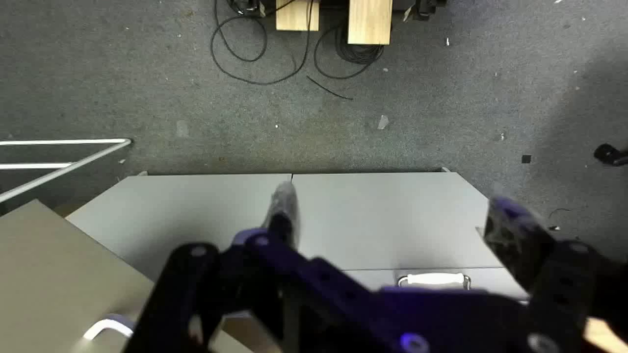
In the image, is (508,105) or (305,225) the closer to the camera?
(305,225)

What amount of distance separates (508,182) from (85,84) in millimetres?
1845

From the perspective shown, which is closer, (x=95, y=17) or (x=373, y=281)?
(x=373, y=281)

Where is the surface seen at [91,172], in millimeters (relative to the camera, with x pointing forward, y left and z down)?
(1553, 970, -25)

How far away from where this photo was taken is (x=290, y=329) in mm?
100

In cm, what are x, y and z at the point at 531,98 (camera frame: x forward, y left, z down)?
(151.4, -90.3, -33.6)

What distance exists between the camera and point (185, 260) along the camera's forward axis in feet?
0.341

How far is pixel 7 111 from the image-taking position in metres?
1.478

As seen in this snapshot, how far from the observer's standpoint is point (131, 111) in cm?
148.2

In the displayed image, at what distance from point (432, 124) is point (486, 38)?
0.390 metres

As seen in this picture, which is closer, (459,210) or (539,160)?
(459,210)

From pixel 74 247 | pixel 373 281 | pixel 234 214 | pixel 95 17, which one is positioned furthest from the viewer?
pixel 95 17

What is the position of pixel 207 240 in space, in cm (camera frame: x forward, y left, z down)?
(90.9, 27.5, 15.8)

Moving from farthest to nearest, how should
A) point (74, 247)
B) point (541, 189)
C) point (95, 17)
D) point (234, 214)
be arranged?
point (541, 189), point (95, 17), point (234, 214), point (74, 247)

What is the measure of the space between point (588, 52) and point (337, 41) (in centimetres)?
101.9

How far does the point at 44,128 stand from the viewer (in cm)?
150.3

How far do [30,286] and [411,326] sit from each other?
1.144 ft

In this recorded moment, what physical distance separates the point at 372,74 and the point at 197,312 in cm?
148.2

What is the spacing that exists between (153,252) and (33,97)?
1.102 metres

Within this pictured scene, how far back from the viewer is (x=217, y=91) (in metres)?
1.468

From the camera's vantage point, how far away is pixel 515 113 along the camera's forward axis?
1.532 metres

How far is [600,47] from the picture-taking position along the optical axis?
1.452 meters

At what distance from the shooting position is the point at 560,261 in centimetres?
10.1
